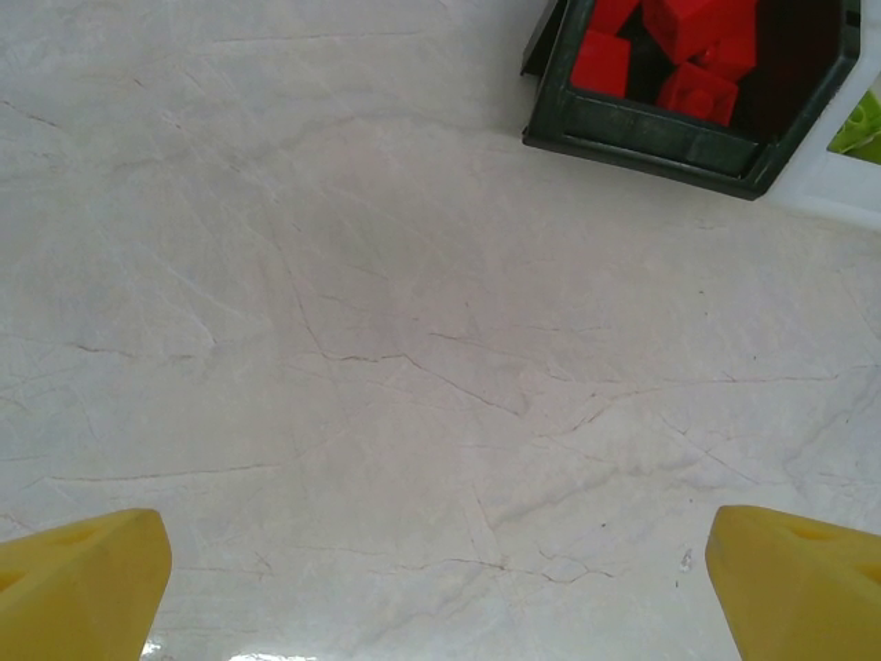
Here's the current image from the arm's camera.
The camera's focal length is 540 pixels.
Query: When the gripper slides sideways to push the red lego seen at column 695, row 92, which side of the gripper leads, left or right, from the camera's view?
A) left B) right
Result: B)
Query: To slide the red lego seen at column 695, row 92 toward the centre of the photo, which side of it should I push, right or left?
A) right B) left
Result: A)
